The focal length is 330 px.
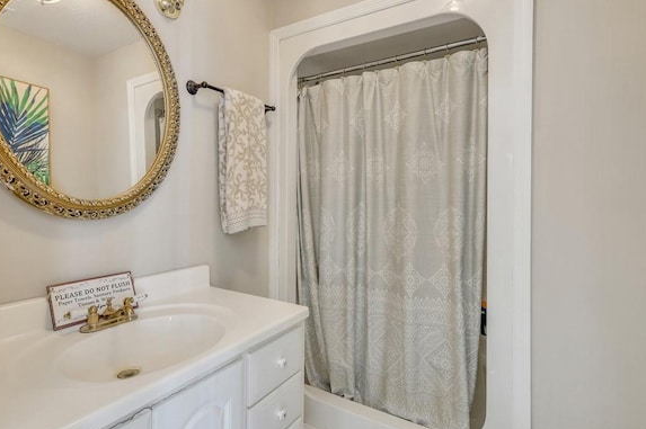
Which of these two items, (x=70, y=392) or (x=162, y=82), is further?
(x=162, y=82)

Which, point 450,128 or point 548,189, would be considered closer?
point 548,189

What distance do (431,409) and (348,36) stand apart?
1.78 metres

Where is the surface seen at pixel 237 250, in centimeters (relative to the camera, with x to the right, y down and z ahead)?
(-41, 17, 156)

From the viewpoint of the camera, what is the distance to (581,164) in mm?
1126

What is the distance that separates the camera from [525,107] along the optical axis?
3.88ft

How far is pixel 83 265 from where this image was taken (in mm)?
1002

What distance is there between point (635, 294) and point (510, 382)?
1.64ft

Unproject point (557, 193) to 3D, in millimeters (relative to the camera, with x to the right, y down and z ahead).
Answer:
(815, -75, 1160)

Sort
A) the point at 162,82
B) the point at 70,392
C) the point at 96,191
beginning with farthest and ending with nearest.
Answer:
the point at 162,82 > the point at 96,191 > the point at 70,392

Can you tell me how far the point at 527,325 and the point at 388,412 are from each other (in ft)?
2.69

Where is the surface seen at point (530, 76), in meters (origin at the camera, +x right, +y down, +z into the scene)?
(0.74, -0.49, 1.18)

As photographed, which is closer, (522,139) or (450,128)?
(522,139)

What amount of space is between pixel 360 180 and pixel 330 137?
0.28 meters

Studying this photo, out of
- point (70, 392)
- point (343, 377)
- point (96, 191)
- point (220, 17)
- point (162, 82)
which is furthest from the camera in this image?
point (343, 377)

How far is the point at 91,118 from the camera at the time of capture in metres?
1.01

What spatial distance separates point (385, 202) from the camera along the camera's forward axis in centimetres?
165

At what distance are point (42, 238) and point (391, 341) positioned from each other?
4.84 feet

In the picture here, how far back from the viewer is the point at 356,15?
4.95 ft

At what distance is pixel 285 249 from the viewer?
5.84 feet

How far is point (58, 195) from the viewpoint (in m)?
0.92

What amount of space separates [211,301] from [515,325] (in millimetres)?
1110

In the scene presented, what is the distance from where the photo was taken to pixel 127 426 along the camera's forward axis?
616mm
